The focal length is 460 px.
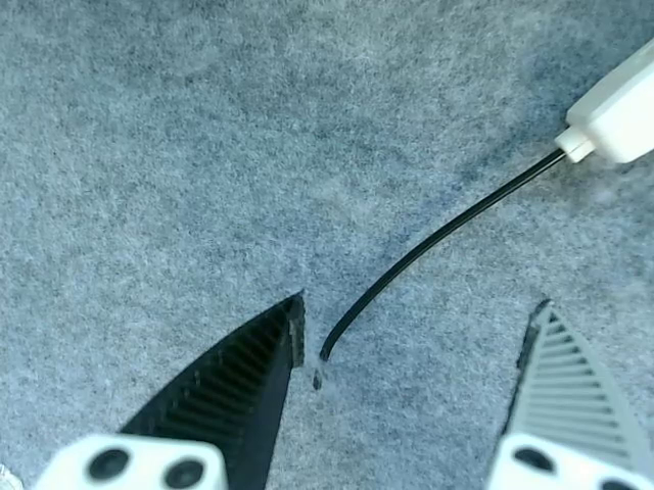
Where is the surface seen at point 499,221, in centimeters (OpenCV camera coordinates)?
(6.5, -1.0, 17.1)

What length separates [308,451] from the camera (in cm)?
20.9

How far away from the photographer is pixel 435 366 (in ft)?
0.618

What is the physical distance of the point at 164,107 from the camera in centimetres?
19.2

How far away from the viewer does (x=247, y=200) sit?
192 millimetres

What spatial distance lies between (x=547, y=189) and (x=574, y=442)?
0.362 ft

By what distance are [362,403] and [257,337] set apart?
103 millimetres

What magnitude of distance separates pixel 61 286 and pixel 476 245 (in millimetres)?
189

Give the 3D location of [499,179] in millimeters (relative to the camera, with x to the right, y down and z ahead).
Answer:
(64, -25, 169)

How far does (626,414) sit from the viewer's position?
8.3 centimetres

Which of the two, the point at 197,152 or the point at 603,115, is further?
the point at 197,152

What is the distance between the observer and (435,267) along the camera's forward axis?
180mm

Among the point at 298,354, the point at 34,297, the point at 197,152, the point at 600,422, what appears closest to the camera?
the point at 600,422

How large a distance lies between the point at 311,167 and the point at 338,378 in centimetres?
9.0

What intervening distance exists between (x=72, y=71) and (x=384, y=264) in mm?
155

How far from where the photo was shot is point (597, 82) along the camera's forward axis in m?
0.156

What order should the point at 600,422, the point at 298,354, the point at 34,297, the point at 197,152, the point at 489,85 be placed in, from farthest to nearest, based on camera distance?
the point at 34,297
the point at 197,152
the point at 489,85
the point at 298,354
the point at 600,422

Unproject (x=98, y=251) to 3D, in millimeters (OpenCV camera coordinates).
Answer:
(-104, 2, 213)

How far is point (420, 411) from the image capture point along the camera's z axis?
0.194 meters

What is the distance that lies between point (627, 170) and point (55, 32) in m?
0.230

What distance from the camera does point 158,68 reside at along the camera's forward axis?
0.189 meters

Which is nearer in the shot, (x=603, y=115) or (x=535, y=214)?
(x=603, y=115)

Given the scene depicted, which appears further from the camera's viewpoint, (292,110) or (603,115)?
(292,110)
